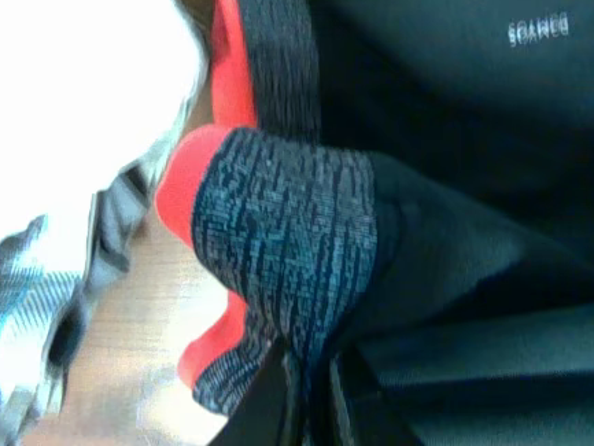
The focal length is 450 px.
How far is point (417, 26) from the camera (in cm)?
25.5
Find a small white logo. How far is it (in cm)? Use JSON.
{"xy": [528, 32], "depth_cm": 25.1}
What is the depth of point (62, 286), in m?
0.199
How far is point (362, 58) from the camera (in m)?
0.254
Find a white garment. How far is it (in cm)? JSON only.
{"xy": [39, 56], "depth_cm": 15.3}
